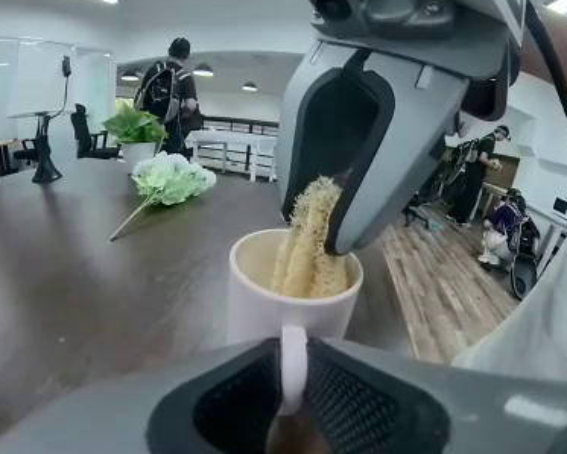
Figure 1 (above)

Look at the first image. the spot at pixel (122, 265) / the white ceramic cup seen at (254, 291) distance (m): 0.218
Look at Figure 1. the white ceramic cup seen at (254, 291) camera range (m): 0.120
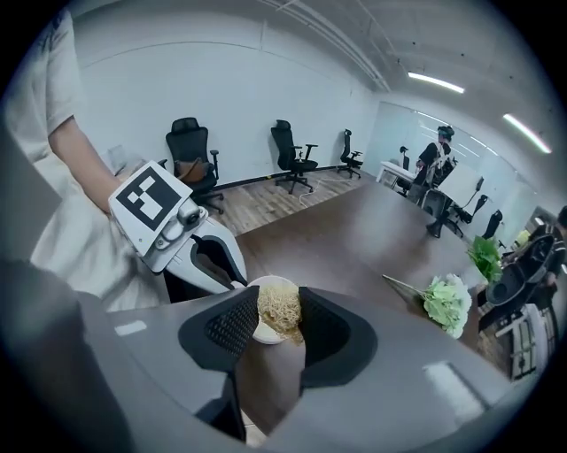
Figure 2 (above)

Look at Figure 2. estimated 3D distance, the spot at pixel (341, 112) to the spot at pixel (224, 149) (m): 2.710
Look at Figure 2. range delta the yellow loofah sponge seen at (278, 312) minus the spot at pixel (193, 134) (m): -1.131
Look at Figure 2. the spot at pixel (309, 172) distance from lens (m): 2.949
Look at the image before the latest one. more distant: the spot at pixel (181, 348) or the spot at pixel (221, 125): spot at pixel (221, 125)
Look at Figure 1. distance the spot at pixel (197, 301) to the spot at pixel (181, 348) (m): 0.057
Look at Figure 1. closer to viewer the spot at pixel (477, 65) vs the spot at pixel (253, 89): spot at pixel (477, 65)
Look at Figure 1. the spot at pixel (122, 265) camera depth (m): 0.243
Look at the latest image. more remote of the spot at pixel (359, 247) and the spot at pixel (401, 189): spot at pixel (401, 189)
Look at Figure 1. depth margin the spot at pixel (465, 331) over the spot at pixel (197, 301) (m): 0.882
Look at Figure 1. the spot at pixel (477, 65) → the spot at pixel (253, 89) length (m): 4.306
